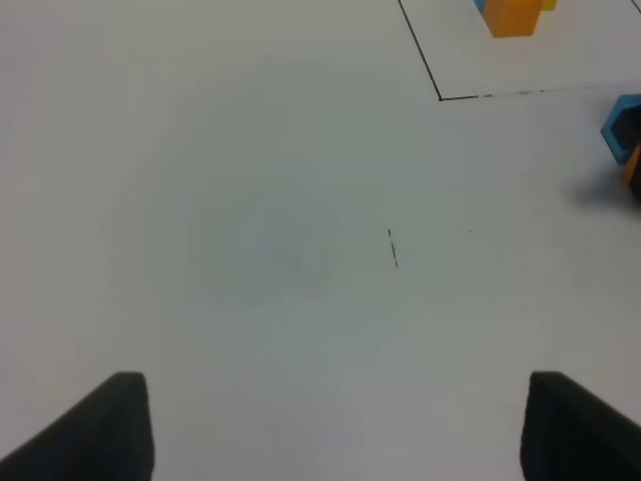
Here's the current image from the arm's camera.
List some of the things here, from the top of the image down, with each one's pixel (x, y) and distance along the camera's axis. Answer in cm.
- blue block: [624, 102], 48.0 cm
- blue hexagonal block: [621, 131], 48.8 cm

